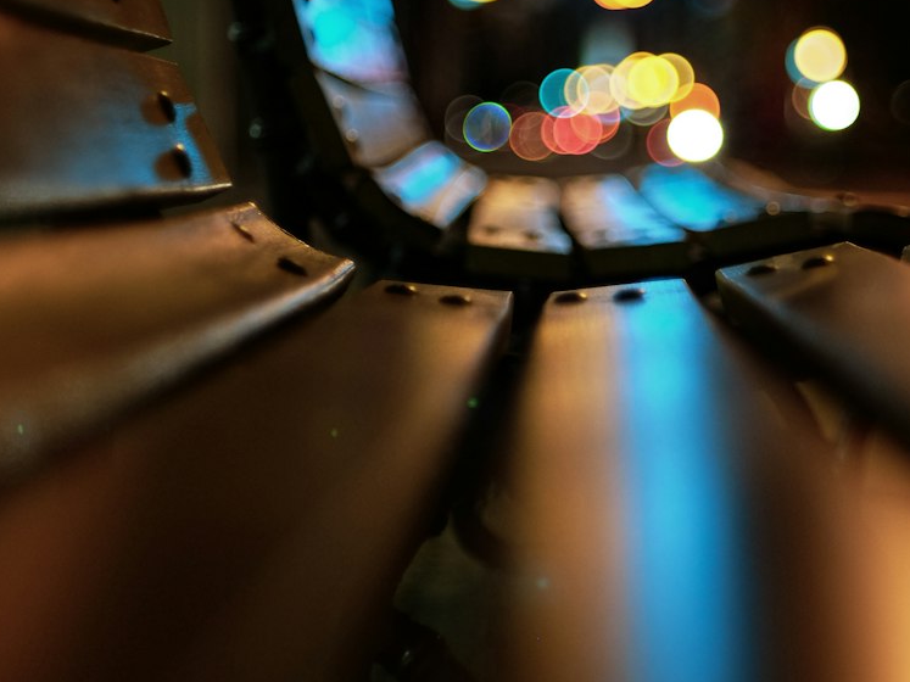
**Depth check: which is nearer the camera, the bench seat slat at pixel (620, 229) or the point at (724, 620)? Reply in plain English.**
When the bench seat slat at pixel (620, 229) and the point at (724, 620) are compared by distance to the camera, the closer is the point at (724, 620).

**Please tell me the depth of the point at (302, 160) as seen from the camera. Answer in metres. Reply in plain English.**
The range from the camera to the point at (302, 160) is 1.78 m.

**Give me the depth of the point at (864, 675). Answer in metres. Reply in plain English.**
The camera is separated from the point at (864, 675) by 1.05 m.

**Say the depth of the point at (327, 165). Answer in metres. Reply in plain English.**
From the lens, the point at (327, 165) is about 1.75 m away.

